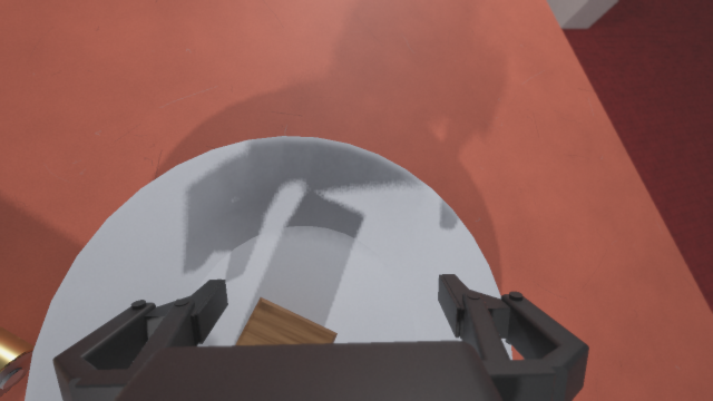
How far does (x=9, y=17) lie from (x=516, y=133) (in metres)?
0.301

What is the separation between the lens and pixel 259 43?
0.213 metres

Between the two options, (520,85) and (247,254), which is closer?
(247,254)

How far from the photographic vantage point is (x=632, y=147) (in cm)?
173.9

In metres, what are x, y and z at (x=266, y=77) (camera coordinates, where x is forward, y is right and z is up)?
(0.206, -0.053, 0.073)

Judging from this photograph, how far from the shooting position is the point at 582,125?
0.888 feet

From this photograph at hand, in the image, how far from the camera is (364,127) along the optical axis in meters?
0.213

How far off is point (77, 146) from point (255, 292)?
0.357 feet

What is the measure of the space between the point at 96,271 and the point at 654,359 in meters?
0.302

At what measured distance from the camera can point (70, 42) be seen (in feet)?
0.592

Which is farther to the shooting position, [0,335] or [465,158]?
[465,158]

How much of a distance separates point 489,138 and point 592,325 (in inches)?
5.18

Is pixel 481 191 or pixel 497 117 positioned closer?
pixel 481 191

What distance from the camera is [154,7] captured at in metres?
0.201

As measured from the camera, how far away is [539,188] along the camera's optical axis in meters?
0.236

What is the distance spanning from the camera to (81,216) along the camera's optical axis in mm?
155

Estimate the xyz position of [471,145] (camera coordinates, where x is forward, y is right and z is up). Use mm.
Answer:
(232, 77, 37)
